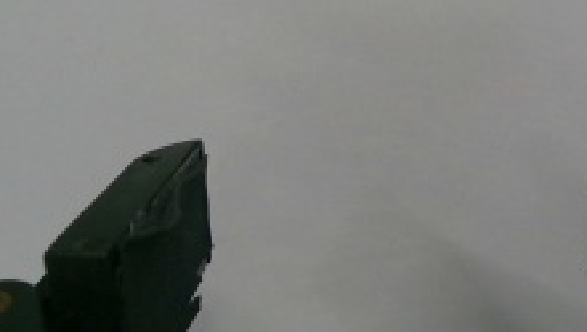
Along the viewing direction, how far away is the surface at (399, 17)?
Looks like 169 millimetres.

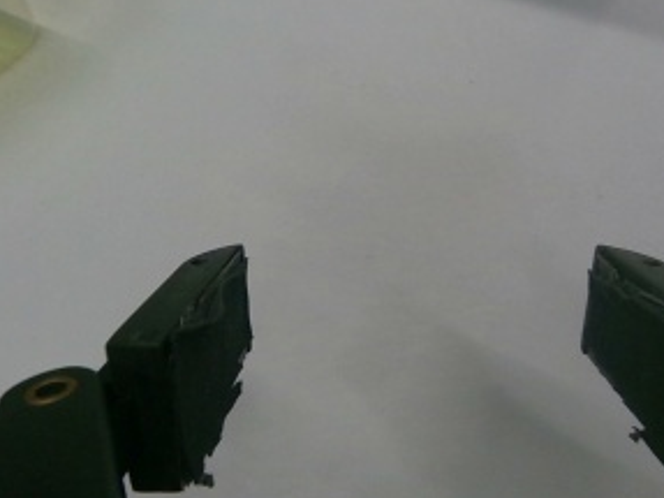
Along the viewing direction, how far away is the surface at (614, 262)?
Looks like 86 millimetres.

